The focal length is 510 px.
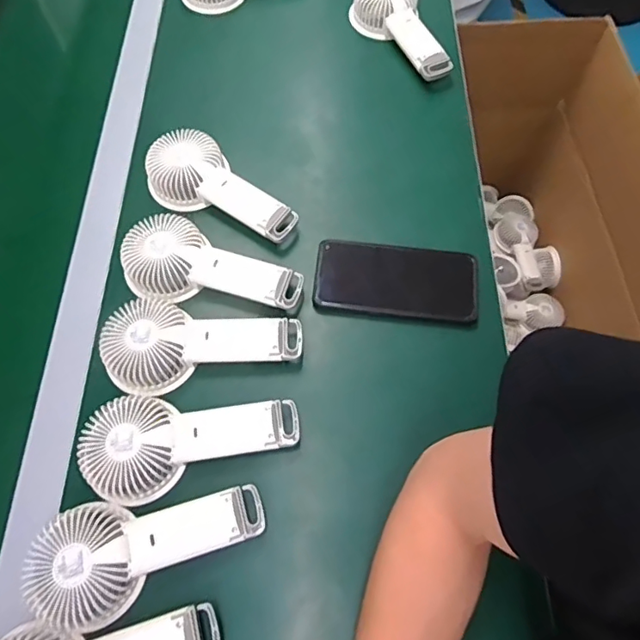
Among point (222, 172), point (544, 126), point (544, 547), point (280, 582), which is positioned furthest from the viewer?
point (544, 126)

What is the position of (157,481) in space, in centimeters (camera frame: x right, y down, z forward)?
(-13.6, 13.4, 43.4)

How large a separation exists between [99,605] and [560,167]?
105.3cm

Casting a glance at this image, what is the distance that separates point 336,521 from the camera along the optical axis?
0.508m

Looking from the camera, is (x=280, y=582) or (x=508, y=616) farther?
(x=280, y=582)

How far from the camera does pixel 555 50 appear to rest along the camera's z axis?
0.910 metres

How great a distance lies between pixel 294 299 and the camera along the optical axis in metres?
0.490

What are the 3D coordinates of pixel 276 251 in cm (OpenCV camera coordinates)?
(-4.6, -7.2, 53.5)

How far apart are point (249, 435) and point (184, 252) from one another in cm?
18.6

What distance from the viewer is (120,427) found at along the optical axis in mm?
426

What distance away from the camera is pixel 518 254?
1099 millimetres

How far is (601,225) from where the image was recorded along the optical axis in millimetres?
914

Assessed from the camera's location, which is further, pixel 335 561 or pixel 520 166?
pixel 520 166

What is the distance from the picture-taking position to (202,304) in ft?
1.674

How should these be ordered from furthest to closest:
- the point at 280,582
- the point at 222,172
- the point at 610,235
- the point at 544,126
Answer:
1. the point at 544,126
2. the point at 610,235
3. the point at 222,172
4. the point at 280,582

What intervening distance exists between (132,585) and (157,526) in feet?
0.156

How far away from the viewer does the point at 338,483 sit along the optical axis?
0.513m

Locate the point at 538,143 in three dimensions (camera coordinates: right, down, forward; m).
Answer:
(0.456, -0.370, 1.059)

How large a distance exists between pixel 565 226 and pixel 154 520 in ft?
3.110

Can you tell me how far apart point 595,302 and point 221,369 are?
75.5 centimetres

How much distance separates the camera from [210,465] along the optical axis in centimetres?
46.7

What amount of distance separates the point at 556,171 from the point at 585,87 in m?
0.181

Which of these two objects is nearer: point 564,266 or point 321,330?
point 321,330
